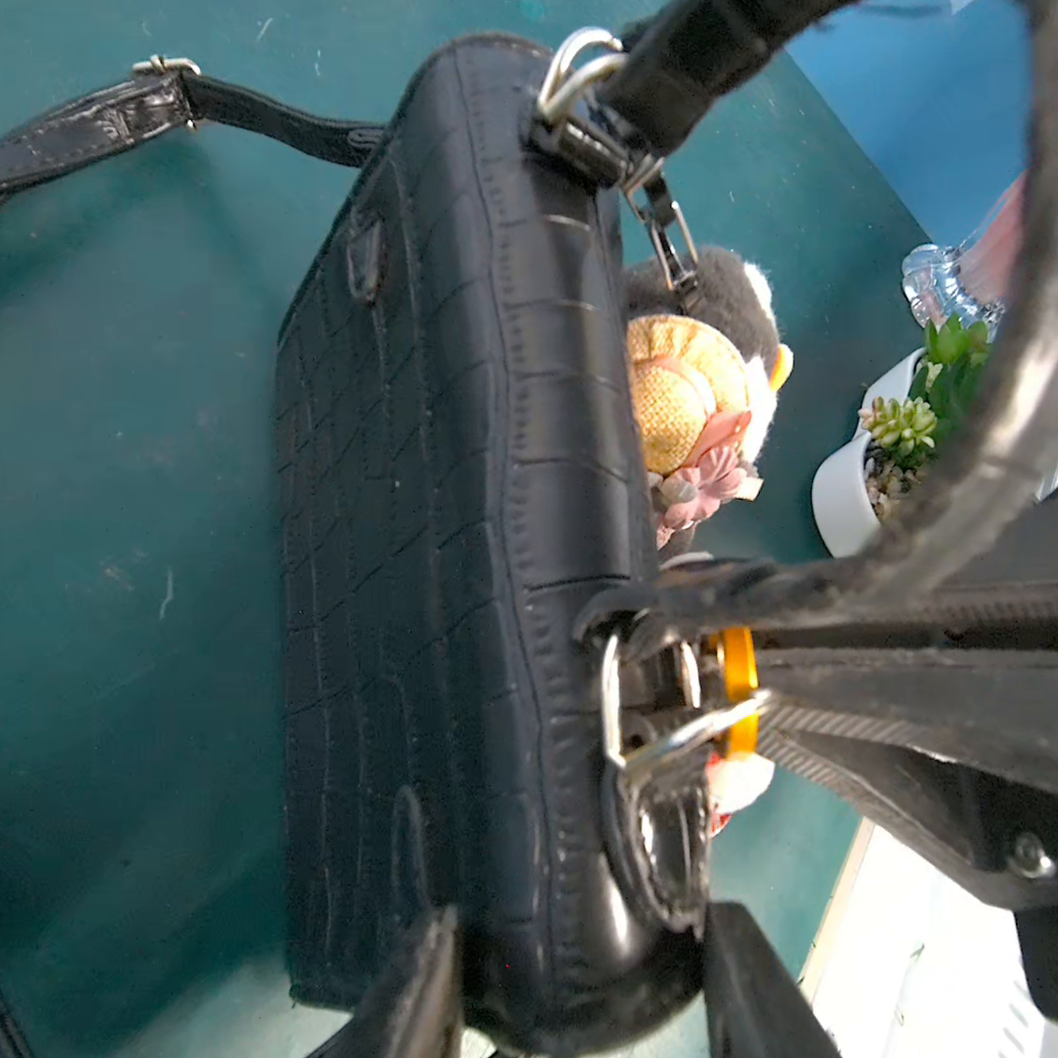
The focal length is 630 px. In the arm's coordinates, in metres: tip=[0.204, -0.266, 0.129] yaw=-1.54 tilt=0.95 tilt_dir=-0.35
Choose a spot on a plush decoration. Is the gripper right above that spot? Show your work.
Plush decoration: pixel (685, 390)
Where the gripper would land: (592, 893)
Offset right in the picture ≈ 0.035 m
Offset up in the picture ≈ 0.105 m
Picture right, in the arm's axes = (cos(yaw), sin(yaw)) = (cos(-1.54), sin(-1.54)) = (0.031, -1.000)
Picture up, in the arm's axes = (-sin(yaw), cos(yaw)) = (1.000, 0.031)
Move = offset right × picture right + offset up × picture up = 0.035 × (0.031, -1.000) + 0.105 × (1.000, 0.031) = (0.106, -0.032) m
Goal = tip + move = (0.204, -0.266) + (0.106, -0.032) = (0.310, -0.298) m
Distance to move = √(0.106² + (-0.032)²) = 0.111 m
Lined up (within 0.02 m)? 0.111 ≥ 0.02, so no
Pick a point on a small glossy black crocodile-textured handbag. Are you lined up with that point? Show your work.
Small glossy black crocodile-textured handbag: pixel (461, 536)
Where the gripper would land: (592, 893)
Offset right in the picture ≈ -0.024 m
Offset up in the picture ≈ 0.050 m
Picture right, in the arm's axes = (cos(yaw), sin(yaw)) = (cos(-1.54), sin(-1.54)) = (0.031, -1.000)
Picture up, in the arm's axes = (-sin(yaw), cos(yaw)) = (1.000, 0.031)
Move = offset right × picture right + offset up × picture up = -0.024 × (0.031, -1.000) + 0.050 × (1.000, 0.031) = (0.049, 0.026) m
Goal = tip + move = (0.204, -0.266) + (0.049, 0.026) = (0.253, -0.240) m
Distance to move = √(0.049² + 0.026²) = 0.055 m
Lined up (within 0.02 m)? 0.055 ≥ 0.02, so no
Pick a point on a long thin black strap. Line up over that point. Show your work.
Long thin black strap: pixel (24, 153)
Where the gripper would land: (592, 893)
Offset right in the picture ≈ -0.137 m
Offset up in the picture ≈ 0.181 m
Picture right, in the arm's axes = (cos(yaw), sin(yaw)) = (cos(-1.54), sin(-1.54)) = (0.031, -1.000)
Picture up, in the arm's axes = (-sin(yaw), cos(yaw)) = (1.000, 0.031)
Move = offset right × picture right + offset up × picture up = -0.137 × (0.031, -1.000) + 0.181 × (1.000, 0.031) = (0.177, 0.143) m
Goal = tip + move = (0.204, -0.266) + (0.177, 0.143) = (0.381, -0.123) m
Distance to move = √(0.177² + 0.143²) = 0.228 m
Lined up before moving (within 0.02 m)? 0.228 ≥ 0.02, so no
